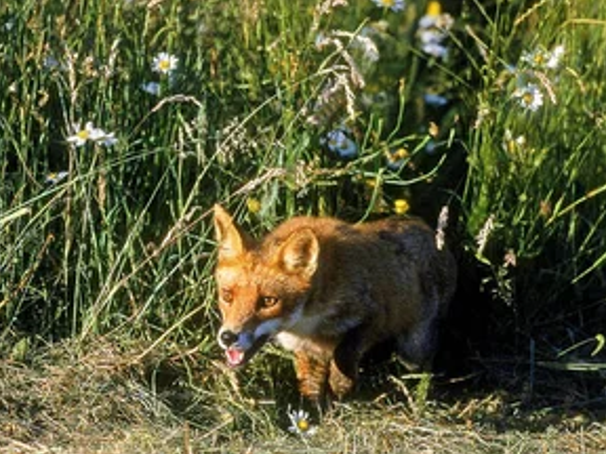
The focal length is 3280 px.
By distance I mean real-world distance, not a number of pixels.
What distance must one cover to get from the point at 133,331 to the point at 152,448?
5.86 feet

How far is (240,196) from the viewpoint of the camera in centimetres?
1279

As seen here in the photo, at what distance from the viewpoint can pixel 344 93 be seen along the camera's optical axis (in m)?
13.1

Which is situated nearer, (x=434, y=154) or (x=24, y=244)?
(x=24, y=244)

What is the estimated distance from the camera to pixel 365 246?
12.5 m

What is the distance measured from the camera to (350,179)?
44.0 ft

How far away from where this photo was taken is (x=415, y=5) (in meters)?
16.0

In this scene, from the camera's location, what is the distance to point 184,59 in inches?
513

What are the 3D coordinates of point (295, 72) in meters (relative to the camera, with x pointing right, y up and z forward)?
(-0.03, 0.59, 12.63)

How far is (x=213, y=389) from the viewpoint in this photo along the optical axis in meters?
12.2

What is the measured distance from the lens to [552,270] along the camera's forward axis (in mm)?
13529

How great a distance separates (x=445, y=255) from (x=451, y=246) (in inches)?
19.9

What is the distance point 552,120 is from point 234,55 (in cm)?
134

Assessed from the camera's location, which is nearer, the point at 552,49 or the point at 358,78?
the point at 358,78

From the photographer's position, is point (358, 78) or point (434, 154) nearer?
point (358, 78)

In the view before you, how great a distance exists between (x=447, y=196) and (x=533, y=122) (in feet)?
2.50

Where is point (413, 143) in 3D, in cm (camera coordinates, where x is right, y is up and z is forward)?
(48, 36, 1424)

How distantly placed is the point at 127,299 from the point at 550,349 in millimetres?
1962

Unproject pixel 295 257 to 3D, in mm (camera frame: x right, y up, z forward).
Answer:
(-26, -110, 11819)

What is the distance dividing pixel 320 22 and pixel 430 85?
82.5 inches

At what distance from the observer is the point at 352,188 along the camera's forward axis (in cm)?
1351
